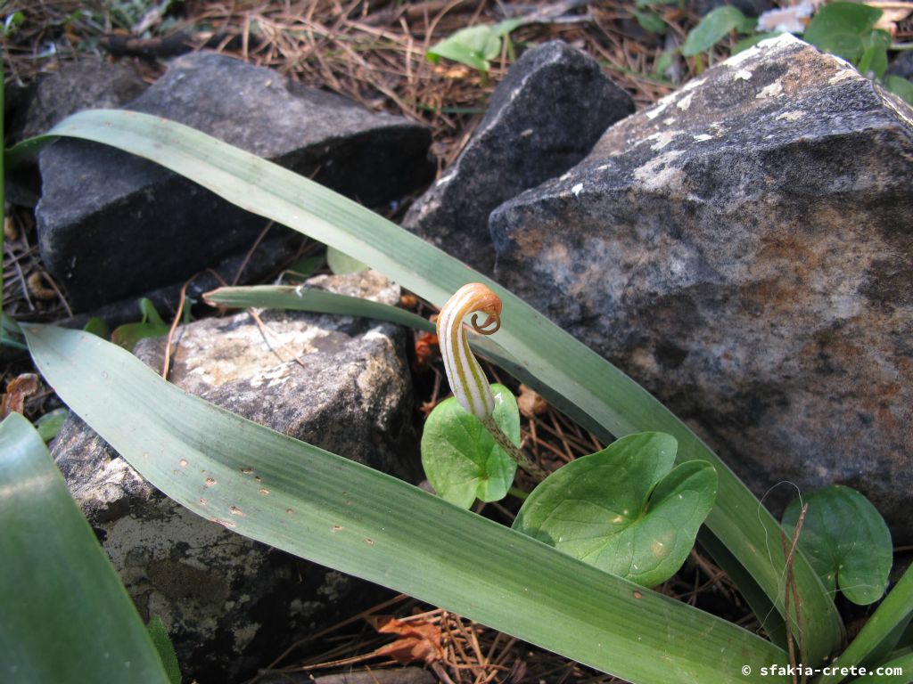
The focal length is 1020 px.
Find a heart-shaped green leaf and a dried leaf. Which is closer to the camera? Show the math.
Heart-shaped green leaf: pixel (624, 507), depth ≈ 28.0 cm
Dried leaf: pixel (409, 640), depth ≈ 31.2 cm
Depths: 28.0 < 31.2
Closer: heart-shaped green leaf
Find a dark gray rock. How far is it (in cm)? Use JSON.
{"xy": [187, 220], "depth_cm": 40.1}
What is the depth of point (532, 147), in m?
0.40
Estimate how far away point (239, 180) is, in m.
0.35
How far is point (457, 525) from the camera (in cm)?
26.2
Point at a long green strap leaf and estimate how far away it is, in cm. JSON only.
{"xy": [520, 327], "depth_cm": 31.2}
